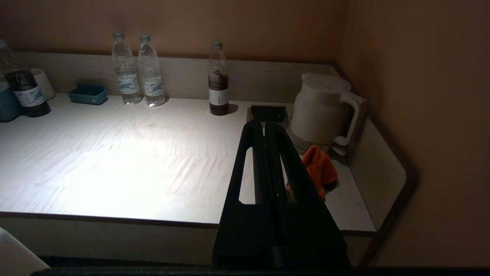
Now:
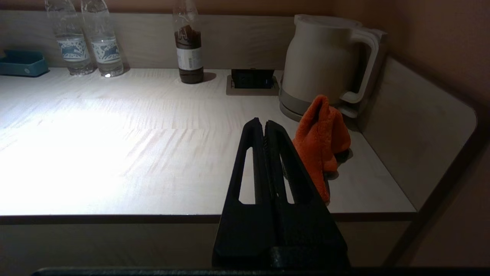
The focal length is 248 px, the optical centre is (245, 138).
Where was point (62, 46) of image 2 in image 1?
[121, 83]
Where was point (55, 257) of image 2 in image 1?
[128, 245]
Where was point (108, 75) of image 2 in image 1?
[152, 104]
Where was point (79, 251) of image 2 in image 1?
[144, 243]
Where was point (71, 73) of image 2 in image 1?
[124, 101]
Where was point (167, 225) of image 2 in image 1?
[206, 230]
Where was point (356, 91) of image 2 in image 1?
[345, 136]
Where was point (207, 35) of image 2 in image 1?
[234, 76]
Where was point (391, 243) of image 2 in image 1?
[361, 252]
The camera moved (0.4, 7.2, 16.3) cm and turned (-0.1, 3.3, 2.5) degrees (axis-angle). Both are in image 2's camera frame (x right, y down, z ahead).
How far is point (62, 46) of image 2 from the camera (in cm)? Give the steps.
Same point in image 1: (121, 83)
Lens distortion: small
Without the rotation = (121, 83) rotated by (0.1, -3.3, -2.5) degrees = (100, 87)
Shift in y = 87 - 46 = 41 px
Pixels from centre = 87 - 138 = -51 px
Depth = (focal length × move down - pixels from centre × move ahead) / shift = (248 × 7.2 - (-51) × 16.3) / 41 = (1785.6 - (-831.3)) / 41 = 2616.9 / 41 = 63.8 cm
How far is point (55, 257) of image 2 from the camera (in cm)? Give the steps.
Same point in image 1: (128, 245)
Lens distortion: small
Without the rotation = (128, 245) rotated by (0.1, -3.3, -2.5) degrees = (115, 253)
Shift in x = 115 - 55 = 60 px
Pixels from centre = 115 - 245 = -130 px
Depth = (focal length × move right - pixels from centre × move ahead) / shift = (248 × 0.4 - (-130) × 16.3) / 60 = (99.2 - (-2119)) / 60 = 2218.2 / 60 = 37.0 cm
